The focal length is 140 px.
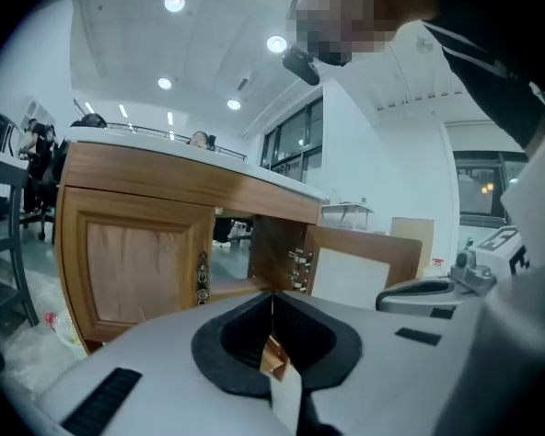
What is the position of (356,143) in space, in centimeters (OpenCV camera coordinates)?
(163.6, -147.2, 226.9)

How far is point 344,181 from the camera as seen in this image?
8.004 ft

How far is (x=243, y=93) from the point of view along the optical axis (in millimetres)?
3825

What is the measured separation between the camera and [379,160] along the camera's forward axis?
6.293ft

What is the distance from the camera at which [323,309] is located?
7.2cm

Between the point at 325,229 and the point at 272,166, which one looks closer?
the point at 325,229

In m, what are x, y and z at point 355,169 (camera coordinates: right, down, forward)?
(1.540, -0.903, 2.269)

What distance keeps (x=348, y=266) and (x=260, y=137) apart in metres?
6.559

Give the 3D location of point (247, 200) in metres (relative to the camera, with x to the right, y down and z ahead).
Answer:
(-0.049, -0.035, 0.266)

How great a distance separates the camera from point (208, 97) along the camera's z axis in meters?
3.870

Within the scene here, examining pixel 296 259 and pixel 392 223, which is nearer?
pixel 296 259

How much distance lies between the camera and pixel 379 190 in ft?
6.257

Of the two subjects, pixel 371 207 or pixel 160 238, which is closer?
pixel 160 238

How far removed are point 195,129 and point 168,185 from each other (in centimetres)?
642.5

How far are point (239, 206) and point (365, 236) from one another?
259 mm

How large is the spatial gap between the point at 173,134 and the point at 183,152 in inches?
246.88

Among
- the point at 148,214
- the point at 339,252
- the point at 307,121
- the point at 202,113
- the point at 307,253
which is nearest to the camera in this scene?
the point at 148,214

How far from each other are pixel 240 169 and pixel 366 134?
3003mm

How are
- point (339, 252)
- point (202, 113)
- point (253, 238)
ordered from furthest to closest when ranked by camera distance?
point (202, 113) > point (253, 238) > point (339, 252)

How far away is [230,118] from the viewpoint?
4984 millimetres

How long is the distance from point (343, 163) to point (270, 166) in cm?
317.8

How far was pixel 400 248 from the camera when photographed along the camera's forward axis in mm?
196

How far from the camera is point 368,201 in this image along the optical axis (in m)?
2.037
